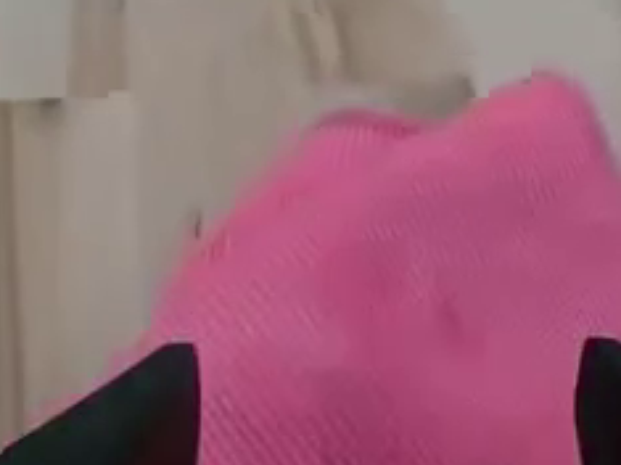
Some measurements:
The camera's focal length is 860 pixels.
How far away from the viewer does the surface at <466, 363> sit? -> 6.8 inches
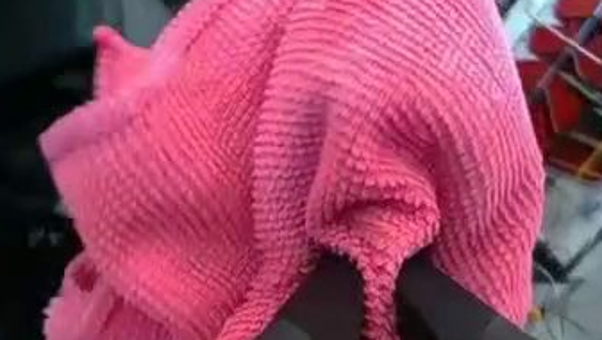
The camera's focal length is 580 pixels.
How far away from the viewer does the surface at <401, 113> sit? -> 3.5 inches
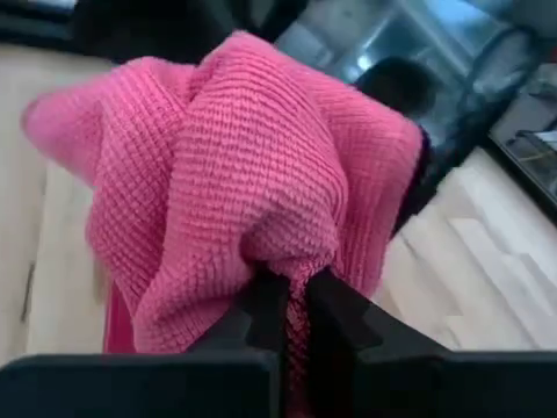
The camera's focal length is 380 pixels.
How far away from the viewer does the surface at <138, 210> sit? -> 3.5 inches
